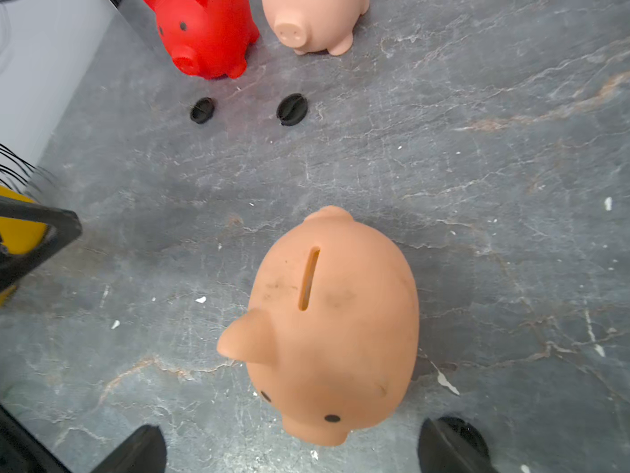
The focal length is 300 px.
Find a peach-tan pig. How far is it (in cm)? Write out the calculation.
Position in the image: (325, 335)
Endpoints: (280, 413), (388, 239)
Size in pixels = √((388 − 280)² + (413 − 239)²) = 205 px
True size ≈ 10.1 cm
Distance = focal length × true size / size in pixels = 300 × 10.1 / 205 = 14.8 cm
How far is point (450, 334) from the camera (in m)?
0.206
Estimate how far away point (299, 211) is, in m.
0.287
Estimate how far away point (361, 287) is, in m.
0.141
